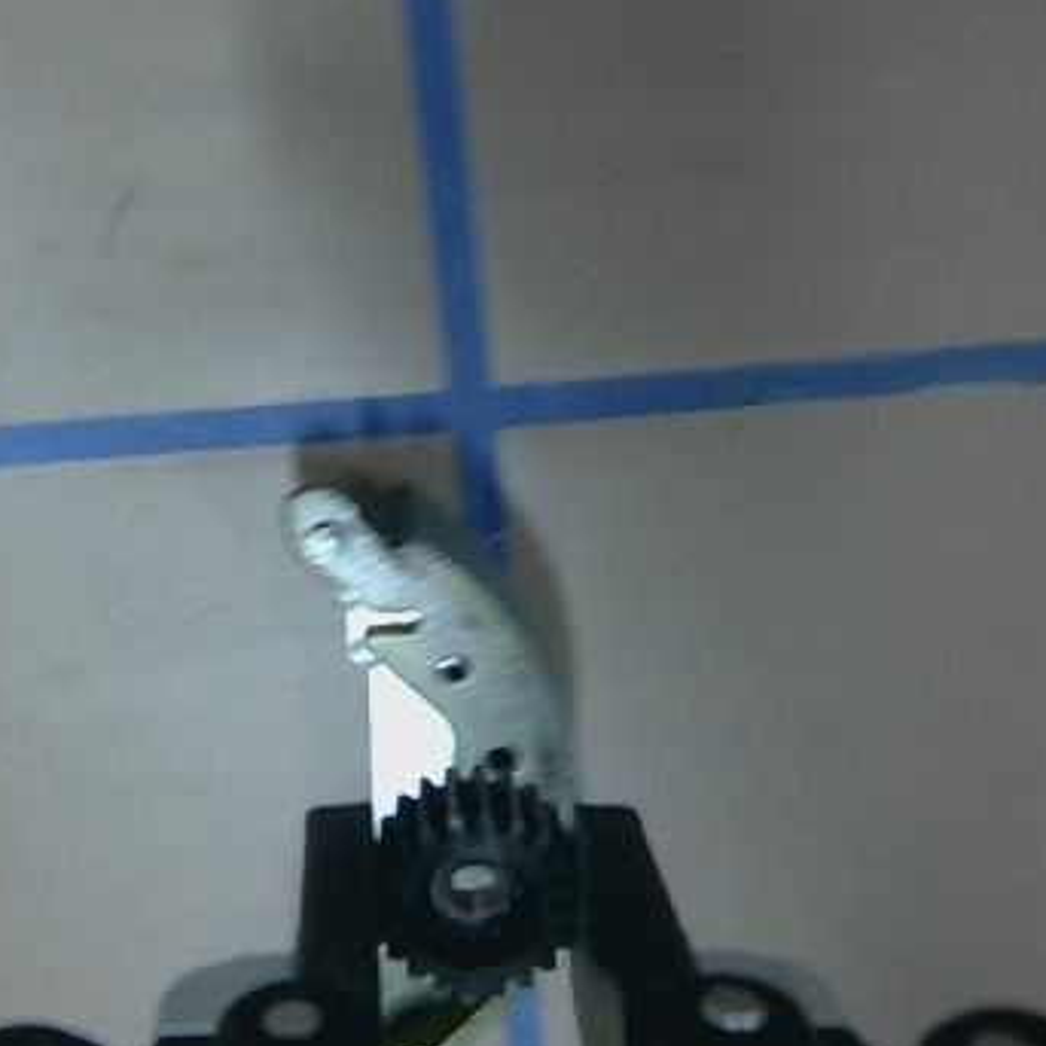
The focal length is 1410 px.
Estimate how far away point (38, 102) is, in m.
0.28
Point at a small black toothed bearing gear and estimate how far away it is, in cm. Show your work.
Position in the image: (480, 855)
Edges: (477, 773), (477, 1001)
Size in the image = 1001 - 773 = 228 px
Physical size ≈ 2.4 cm
Depth = focal length · physical size / size in the image = 1410 · 2.4 / 228 = 14.8 cm
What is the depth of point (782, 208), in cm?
29.1
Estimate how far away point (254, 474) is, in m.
0.31
